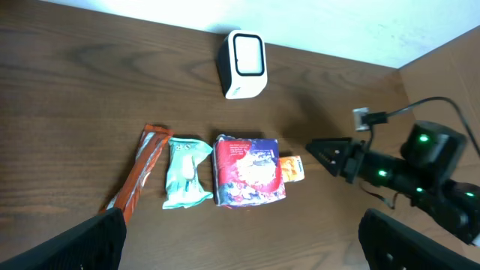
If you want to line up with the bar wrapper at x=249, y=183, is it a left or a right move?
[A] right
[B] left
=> A
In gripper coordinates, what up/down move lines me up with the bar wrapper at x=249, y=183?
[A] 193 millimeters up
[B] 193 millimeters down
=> B
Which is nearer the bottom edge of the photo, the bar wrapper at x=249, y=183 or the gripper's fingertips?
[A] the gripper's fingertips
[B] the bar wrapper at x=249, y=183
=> A
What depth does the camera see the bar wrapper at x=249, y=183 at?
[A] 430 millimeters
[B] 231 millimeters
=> A
